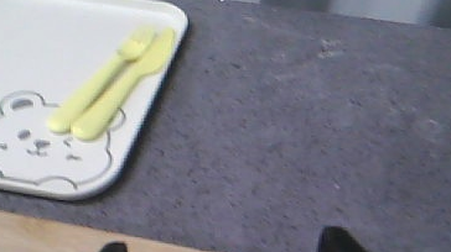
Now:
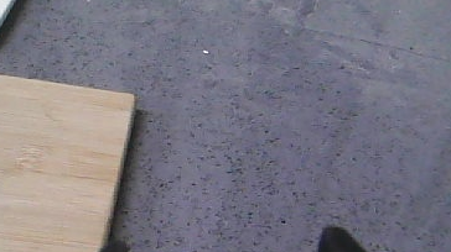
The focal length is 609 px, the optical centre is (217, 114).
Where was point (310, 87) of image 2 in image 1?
out of view
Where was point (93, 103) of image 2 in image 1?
out of view
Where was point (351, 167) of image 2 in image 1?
out of view
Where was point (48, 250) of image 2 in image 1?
out of view
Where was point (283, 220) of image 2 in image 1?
out of view
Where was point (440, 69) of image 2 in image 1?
out of view
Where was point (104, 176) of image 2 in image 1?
out of view
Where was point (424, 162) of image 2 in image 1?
out of view
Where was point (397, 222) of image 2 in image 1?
out of view
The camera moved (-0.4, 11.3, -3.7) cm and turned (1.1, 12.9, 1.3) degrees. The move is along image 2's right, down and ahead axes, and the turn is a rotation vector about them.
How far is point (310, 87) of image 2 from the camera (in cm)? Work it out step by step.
In image 1: out of view, so can't triangulate
Depth by eye ~ 48.2 cm
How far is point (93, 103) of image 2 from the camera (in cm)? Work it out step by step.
In image 1: out of view, so can't triangulate
Depth by eye ~ 39.6 cm
